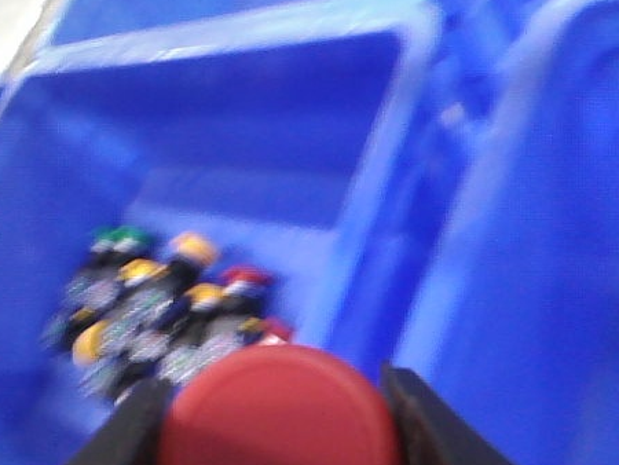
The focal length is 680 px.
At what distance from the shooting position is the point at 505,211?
270 millimetres

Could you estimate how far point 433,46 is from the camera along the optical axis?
32.1cm

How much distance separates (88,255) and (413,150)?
43.3cm

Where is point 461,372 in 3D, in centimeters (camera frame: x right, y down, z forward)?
(5.6, 5.2, 25.7)

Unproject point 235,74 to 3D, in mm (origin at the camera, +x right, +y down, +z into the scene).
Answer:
(-48, -103, 441)

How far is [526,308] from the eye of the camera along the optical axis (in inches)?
11.55

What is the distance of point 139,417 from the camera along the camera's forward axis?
0.310 feet

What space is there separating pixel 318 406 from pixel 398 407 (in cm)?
1.2

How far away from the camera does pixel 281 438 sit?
10.1cm

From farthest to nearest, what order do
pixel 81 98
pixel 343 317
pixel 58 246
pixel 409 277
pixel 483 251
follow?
pixel 58 246, pixel 81 98, pixel 409 277, pixel 343 317, pixel 483 251

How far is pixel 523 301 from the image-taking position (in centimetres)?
29.1

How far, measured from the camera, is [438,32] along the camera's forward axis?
323mm

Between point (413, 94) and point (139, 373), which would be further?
point (139, 373)

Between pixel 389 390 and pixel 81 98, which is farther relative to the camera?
pixel 81 98

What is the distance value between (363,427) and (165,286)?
0.43m

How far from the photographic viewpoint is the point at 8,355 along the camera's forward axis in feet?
1.97

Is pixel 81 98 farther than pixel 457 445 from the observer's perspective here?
Yes

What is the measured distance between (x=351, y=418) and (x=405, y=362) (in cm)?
15.5

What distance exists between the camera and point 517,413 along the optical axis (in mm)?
299

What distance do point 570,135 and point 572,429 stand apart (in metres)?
0.15

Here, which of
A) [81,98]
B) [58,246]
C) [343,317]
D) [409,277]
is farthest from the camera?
[58,246]

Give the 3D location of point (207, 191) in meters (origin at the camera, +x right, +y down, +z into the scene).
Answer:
(-0.095, -0.038, 0.625)

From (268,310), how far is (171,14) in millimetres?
352
